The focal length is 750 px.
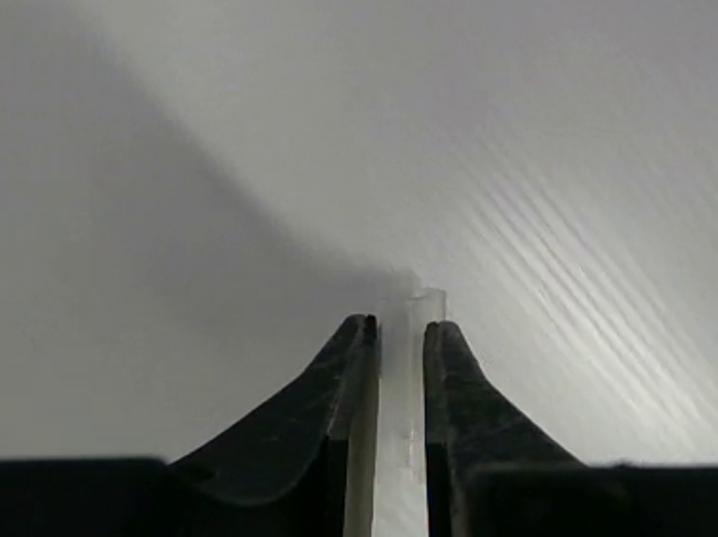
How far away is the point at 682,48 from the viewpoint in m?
0.158

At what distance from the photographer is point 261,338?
159 mm

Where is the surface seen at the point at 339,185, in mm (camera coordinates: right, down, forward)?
(-4, -17, 156)

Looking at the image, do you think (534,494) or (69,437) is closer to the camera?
(534,494)

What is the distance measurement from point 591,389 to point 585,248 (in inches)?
1.30

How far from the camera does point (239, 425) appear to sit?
9.3cm

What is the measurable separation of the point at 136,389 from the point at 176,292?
0.072 ft

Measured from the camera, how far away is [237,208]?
0.507ft

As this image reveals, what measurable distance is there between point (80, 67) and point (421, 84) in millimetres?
67

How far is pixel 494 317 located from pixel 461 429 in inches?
3.08

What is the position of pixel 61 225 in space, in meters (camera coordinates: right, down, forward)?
(-0.058, -0.008, 0.152)

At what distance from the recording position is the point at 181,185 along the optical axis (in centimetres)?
15.3

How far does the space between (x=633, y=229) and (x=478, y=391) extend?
0.081 meters

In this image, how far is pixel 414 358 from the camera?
0.161 meters

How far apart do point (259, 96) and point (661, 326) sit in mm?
103

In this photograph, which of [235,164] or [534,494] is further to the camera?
[235,164]

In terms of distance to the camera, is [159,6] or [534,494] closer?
[534,494]

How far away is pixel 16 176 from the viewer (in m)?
0.150

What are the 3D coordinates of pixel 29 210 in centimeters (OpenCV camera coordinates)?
(-6.4, -1.1, 15.1)

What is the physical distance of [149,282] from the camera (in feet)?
0.510

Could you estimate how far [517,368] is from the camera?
166 mm
